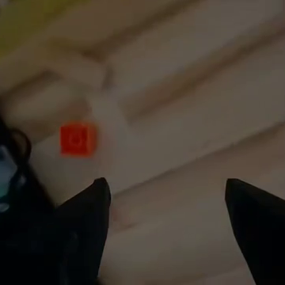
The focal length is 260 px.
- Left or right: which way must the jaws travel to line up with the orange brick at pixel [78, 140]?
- left
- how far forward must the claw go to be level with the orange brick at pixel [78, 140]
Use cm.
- 15.5 centimetres
